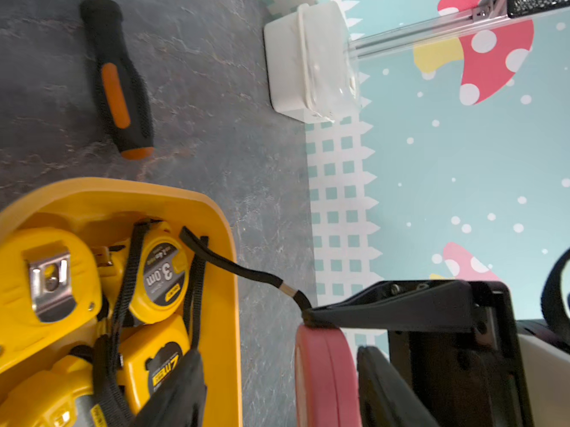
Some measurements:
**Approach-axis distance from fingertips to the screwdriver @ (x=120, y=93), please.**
About 13.6 cm.

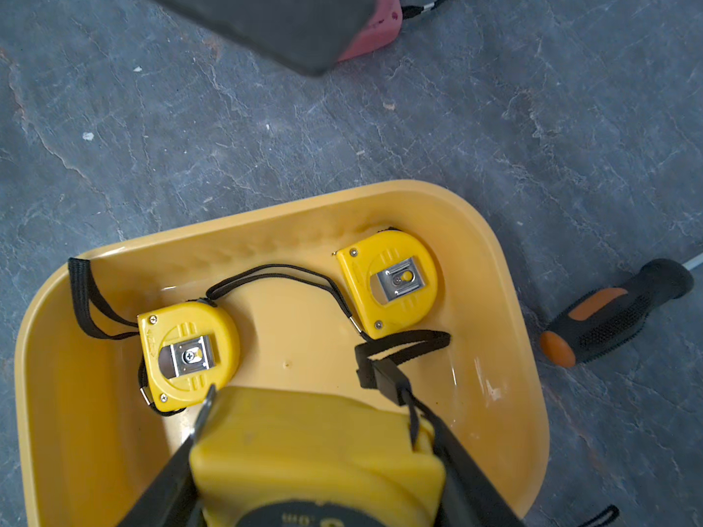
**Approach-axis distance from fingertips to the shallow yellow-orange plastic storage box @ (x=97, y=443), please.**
About 5.9 cm.

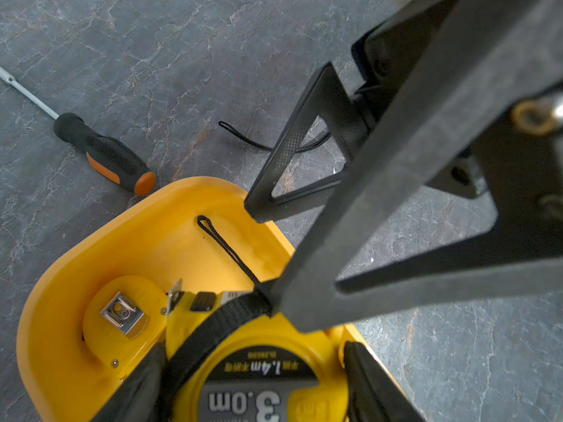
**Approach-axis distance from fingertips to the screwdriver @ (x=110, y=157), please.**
About 14.8 cm.

